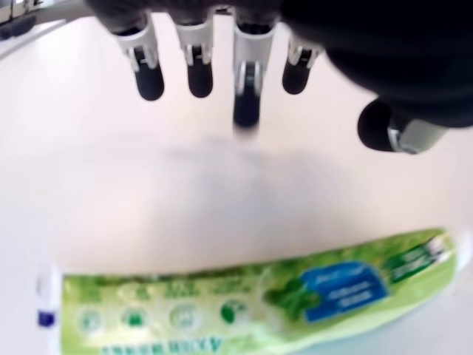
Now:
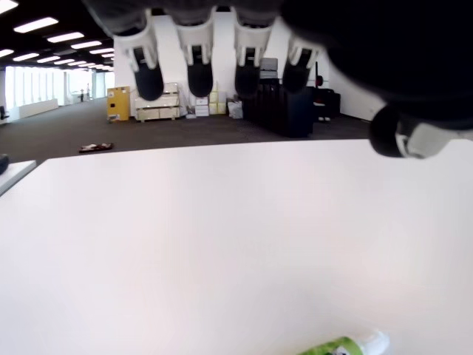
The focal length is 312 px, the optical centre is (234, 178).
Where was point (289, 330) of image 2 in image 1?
[359, 205]
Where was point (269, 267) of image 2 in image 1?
[331, 131]
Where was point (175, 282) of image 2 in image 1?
[217, 125]
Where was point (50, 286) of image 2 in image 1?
[54, 123]
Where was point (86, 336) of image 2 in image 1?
[84, 178]
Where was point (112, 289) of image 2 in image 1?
[134, 125]
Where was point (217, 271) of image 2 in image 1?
[270, 122]
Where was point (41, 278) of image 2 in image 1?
[46, 115]
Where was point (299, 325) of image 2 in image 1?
[371, 201]
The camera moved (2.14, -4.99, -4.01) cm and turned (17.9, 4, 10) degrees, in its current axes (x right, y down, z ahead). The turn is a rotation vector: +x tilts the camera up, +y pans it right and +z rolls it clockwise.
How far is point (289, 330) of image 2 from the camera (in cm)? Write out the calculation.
Match in image 1: (359, 205)
Lens distortion: too large to triangulate
Depth by eye: about 17.6 cm
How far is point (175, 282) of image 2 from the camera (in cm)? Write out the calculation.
Match in image 1: (217, 125)
Lens distortion: too large to triangulate
Depth by eye: about 22.5 cm
